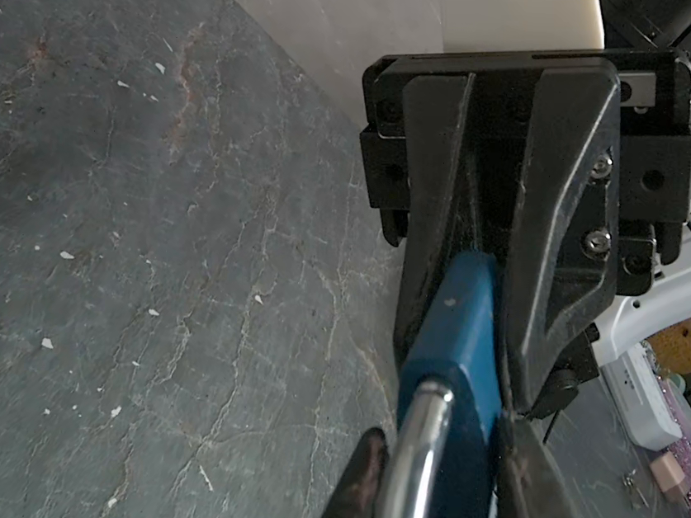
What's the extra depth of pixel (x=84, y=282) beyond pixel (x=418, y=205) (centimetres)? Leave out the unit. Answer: 23.2
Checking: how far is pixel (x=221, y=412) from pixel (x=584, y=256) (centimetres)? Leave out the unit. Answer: 27.6
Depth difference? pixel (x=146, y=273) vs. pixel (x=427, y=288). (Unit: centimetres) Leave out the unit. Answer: 27.2
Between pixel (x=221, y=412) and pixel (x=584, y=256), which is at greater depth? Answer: pixel (x=221, y=412)
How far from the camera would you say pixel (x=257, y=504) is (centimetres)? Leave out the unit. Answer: 36.0
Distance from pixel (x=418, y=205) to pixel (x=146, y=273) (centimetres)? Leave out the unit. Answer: 29.4
